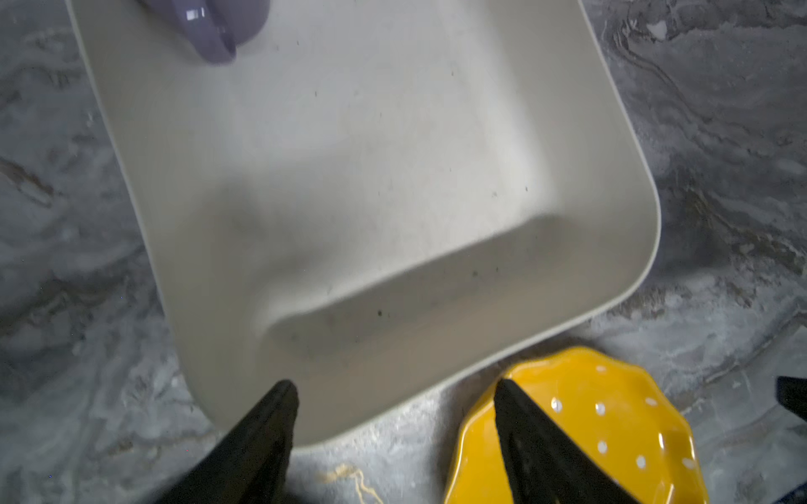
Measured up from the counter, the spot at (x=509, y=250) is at 0 cm.
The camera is 21 cm above the counter.
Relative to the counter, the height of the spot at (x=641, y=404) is 2 cm.
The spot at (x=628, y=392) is 2 cm above the counter.
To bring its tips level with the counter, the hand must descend 12 cm.
